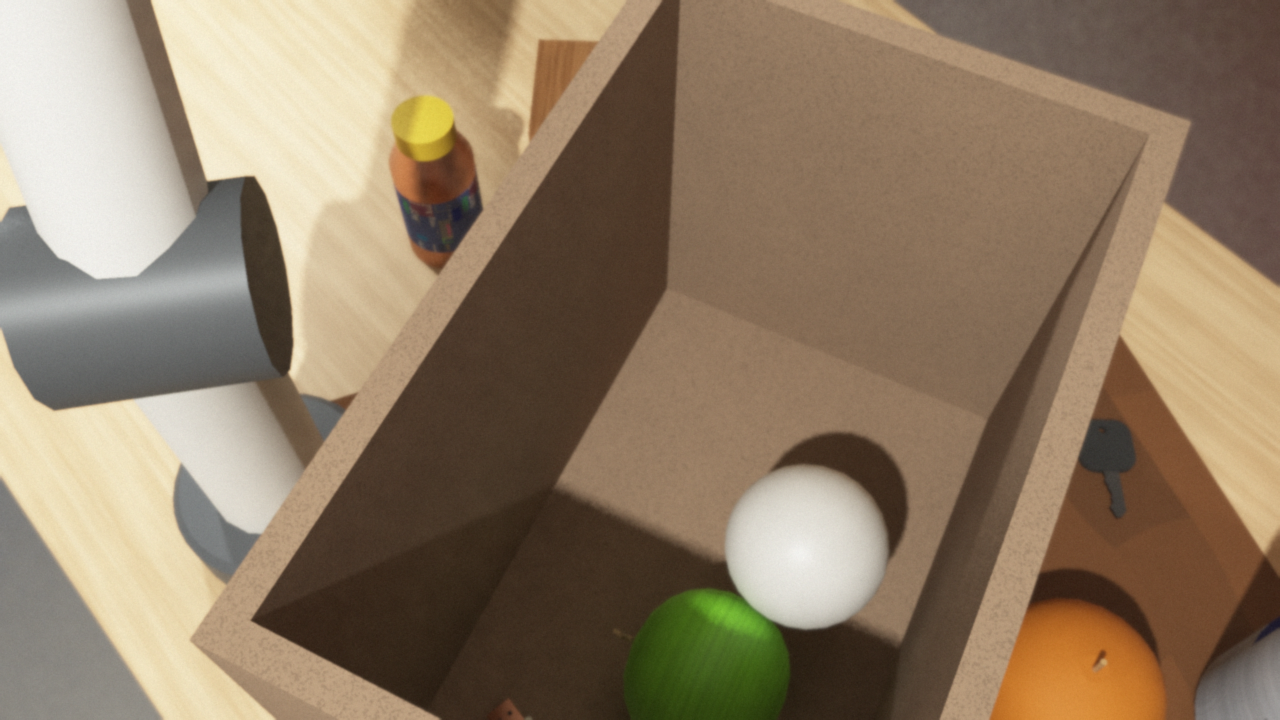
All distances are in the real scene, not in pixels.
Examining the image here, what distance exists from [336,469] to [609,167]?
173 millimetres

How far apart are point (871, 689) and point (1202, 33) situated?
1.83m

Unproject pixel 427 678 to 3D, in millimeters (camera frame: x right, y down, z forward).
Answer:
(-90, 135, 509)

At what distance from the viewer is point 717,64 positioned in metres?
0.48

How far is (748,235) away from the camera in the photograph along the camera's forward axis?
567 millimetres

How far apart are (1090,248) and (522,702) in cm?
30.3

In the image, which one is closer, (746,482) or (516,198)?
(516,198)

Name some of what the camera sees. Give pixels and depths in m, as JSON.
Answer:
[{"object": "key", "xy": [1109, 457], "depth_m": 0.591}, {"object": "bottle", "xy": [433, 178], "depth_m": 0.589}]

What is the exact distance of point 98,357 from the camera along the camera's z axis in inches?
15.11

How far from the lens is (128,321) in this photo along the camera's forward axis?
381 millimetres

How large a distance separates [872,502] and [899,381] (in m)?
0.14

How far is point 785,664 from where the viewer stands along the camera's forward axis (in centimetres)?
48.8

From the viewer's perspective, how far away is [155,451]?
59.7 centimetres

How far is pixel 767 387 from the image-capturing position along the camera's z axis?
2.001 feet

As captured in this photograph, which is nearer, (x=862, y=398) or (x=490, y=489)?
(x=490, y=489)

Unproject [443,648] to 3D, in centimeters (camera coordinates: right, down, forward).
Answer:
(-8.4, 12.3, 51.4)

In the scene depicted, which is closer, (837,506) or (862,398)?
(837,506)

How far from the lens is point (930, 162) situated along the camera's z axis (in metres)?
0.47
